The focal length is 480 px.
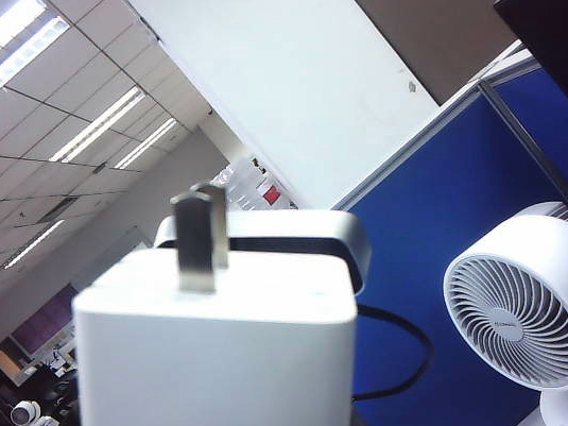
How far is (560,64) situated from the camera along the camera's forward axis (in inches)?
13.46

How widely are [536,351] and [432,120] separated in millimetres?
334

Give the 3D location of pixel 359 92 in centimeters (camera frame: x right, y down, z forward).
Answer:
(26.2, -41.7, 169.3)

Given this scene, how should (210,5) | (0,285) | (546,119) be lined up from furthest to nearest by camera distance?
1. (0,285)
2. (210,5)
3. (546,119)

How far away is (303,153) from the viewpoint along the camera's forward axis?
5.553 ft

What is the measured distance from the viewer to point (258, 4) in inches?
65.54

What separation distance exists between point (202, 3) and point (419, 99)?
82.0cm

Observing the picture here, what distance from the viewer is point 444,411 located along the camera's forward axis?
0.71 meters

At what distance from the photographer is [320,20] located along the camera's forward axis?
1.68 meters

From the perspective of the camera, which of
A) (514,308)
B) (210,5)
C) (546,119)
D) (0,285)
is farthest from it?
(0,285)

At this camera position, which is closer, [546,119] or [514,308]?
[514,308]

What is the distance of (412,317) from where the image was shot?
0.71m

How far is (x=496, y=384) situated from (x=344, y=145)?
1.11 m

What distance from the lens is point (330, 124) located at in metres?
1.69

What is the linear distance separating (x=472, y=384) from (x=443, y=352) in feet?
0.20

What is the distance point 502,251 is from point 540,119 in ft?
0.76

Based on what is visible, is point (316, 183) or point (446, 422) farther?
point (316, 183)

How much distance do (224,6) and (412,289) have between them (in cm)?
131.3

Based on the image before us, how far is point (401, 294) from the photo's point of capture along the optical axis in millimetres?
710

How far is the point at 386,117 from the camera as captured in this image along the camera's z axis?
1.70 meters

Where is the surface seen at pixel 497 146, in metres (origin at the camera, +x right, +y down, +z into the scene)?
(0.310, -0.097, 0.715)

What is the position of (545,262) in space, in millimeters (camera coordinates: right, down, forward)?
(275, 53, 519)

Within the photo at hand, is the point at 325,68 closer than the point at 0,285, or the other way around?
the point at 325,68
